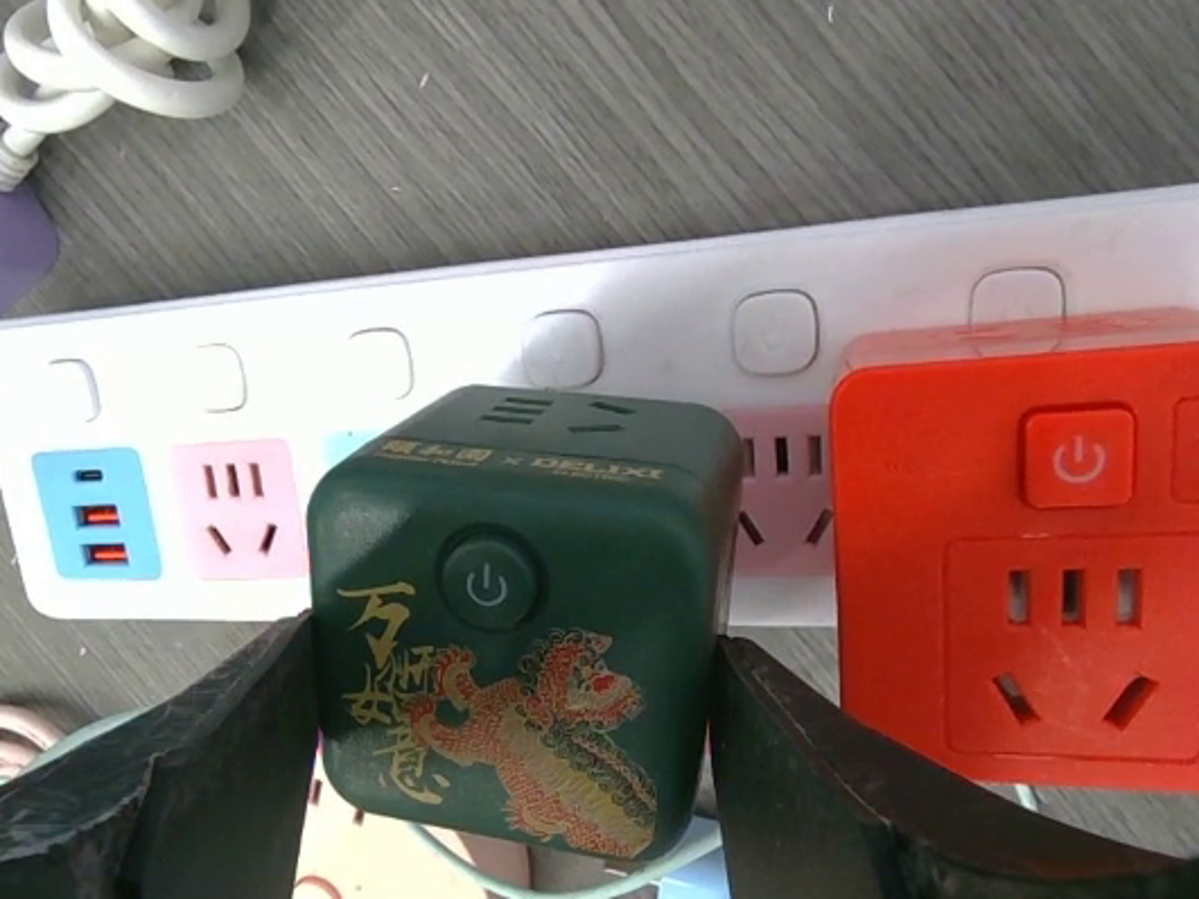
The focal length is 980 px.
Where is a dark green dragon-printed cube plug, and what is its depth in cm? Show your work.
Pixel: (522, 522)
Edges: (314, 591), (714, 638)
Size in pixels = sqrt((714 - 314)**2 + (638 - 591)**2) = 403 px
Actual size ~ 5.5 cm
Depth = focal length * actual size / size in pixels = 980 * 5.5 / 403 = 13.4 cm
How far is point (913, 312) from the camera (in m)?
0.177
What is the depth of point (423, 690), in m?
0.134
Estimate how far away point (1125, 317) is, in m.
0.154
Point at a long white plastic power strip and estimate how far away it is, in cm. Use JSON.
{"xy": [224, 391], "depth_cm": 22.5}
